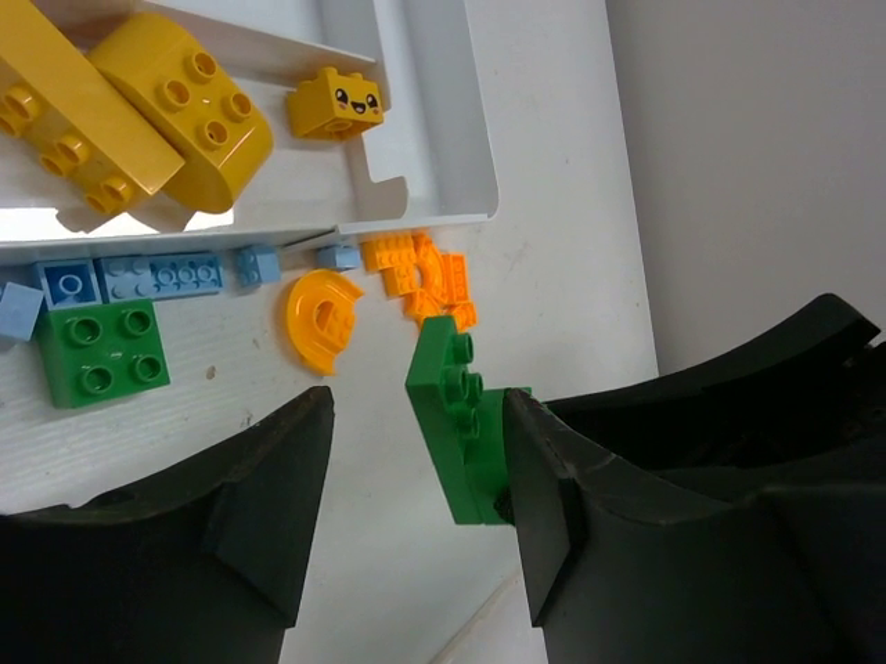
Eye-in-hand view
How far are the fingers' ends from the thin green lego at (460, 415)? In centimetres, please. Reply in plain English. The thin green lego at (460, 415) is located 1.2cm from the end effector's fingertips.
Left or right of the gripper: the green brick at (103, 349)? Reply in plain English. Relative to the end effector, the green brick at (103, 349) falls on the left.
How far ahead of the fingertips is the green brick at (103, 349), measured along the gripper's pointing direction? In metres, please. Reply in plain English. The fingertips would come level with the green brick at (103, 349) after a forward move of 0.027m.
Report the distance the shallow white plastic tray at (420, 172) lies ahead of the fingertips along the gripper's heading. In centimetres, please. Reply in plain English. Along where the gripper points, the separation between its tips and the shallow white plastic tray at (420, 172) is 20.8cm.
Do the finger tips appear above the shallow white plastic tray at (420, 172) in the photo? No.
